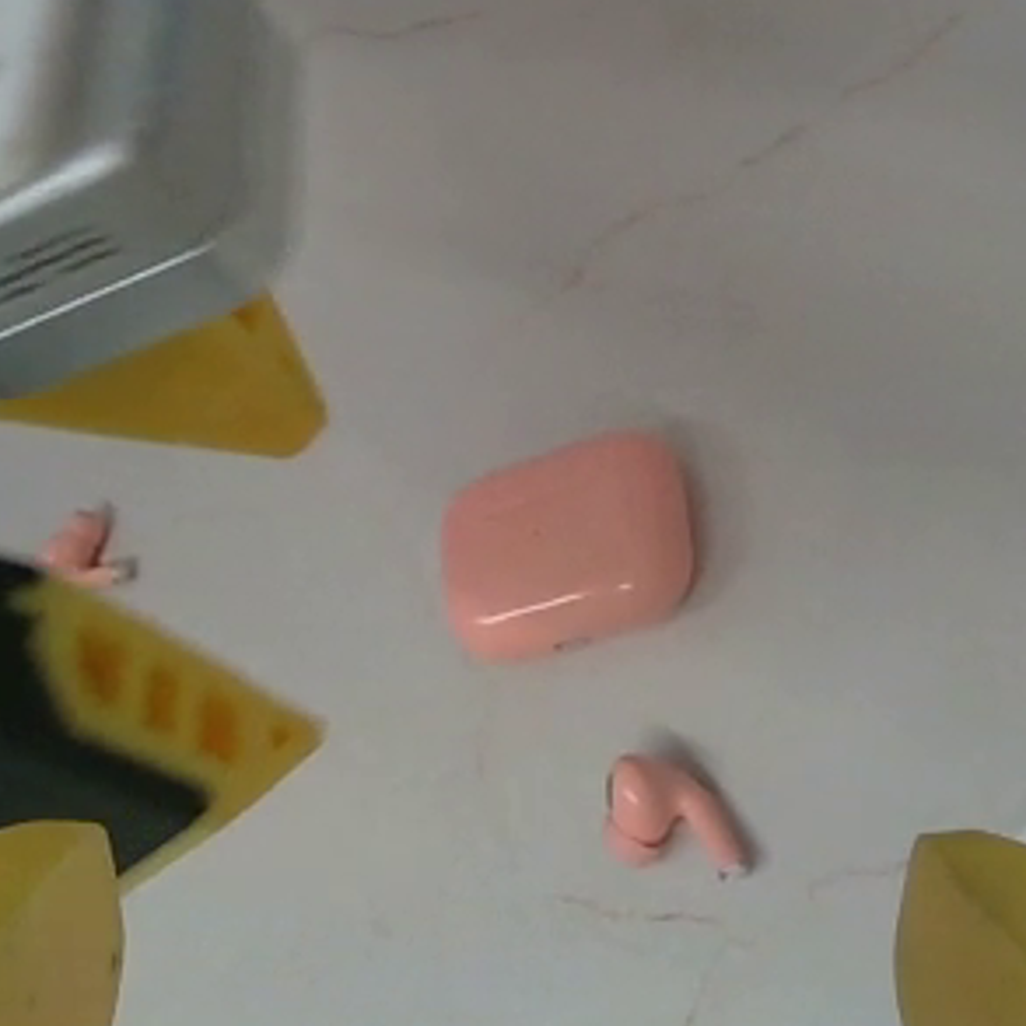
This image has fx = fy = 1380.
Is the pink charging case at (572, 541) less than 3 centimetres in width? (Y/N)
=> N
Considering only the image's vertical axis, to reach the earbud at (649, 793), which way does the pink charging case at (572, 541) need to move?
=> down
